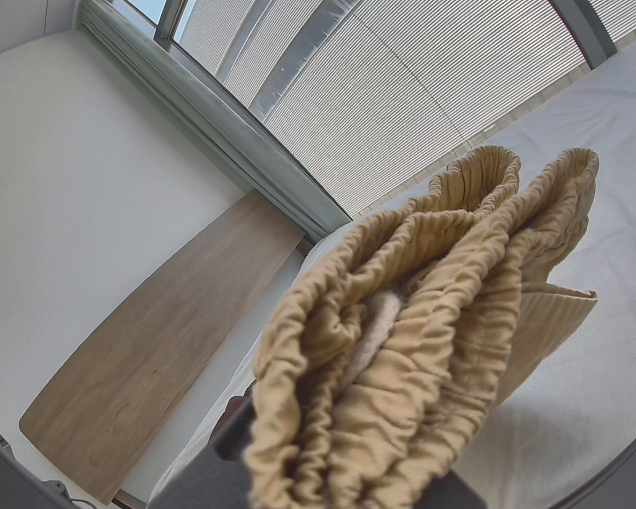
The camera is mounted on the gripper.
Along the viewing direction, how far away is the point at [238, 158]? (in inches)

~46.6in

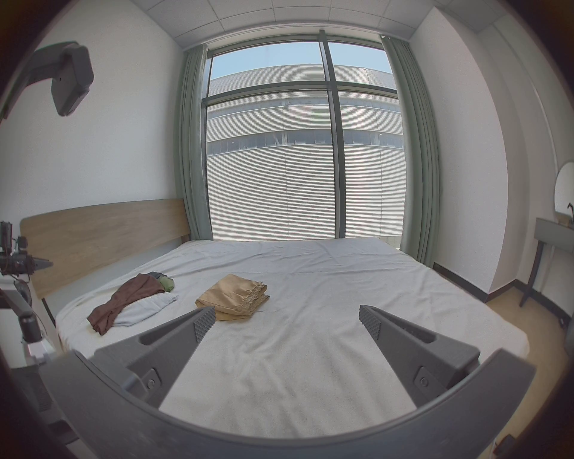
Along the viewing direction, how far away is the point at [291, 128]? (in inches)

~56.2in

